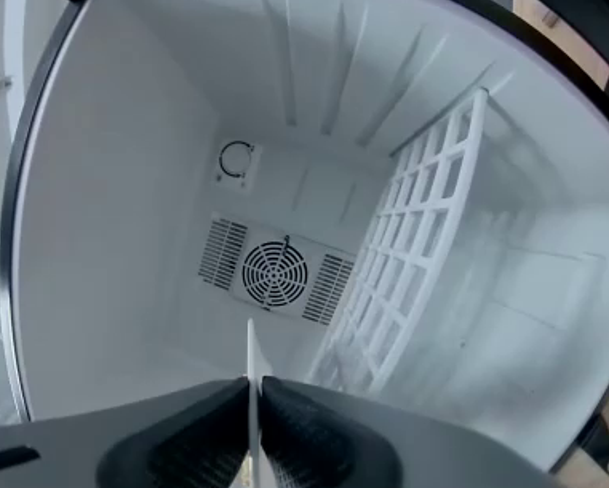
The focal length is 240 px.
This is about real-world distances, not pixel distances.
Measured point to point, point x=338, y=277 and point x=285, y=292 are 6.7 centimeters apart.
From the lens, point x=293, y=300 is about 29.4 centimeters away.
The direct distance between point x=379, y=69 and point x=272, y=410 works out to 19.3 centimeters.
